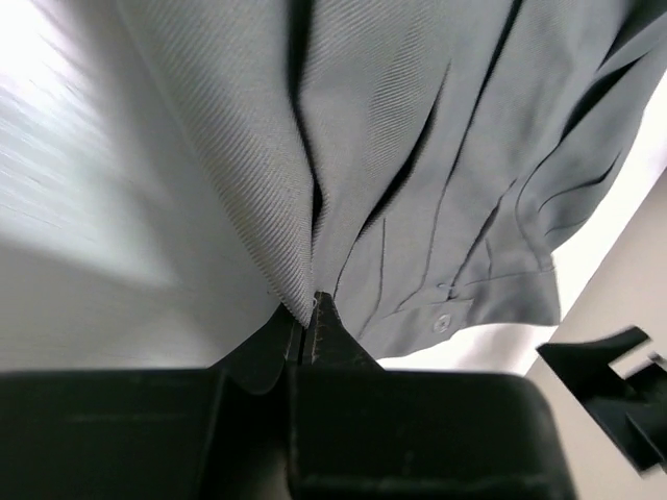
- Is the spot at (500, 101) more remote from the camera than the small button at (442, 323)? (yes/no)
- no
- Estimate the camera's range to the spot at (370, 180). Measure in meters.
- 0.158 meters
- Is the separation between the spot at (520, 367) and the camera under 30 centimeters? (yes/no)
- no
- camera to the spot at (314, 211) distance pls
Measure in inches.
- 5.5 inches
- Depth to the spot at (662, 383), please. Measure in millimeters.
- 410 millimeters
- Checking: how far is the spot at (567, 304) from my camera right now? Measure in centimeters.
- 70.4 centimeters
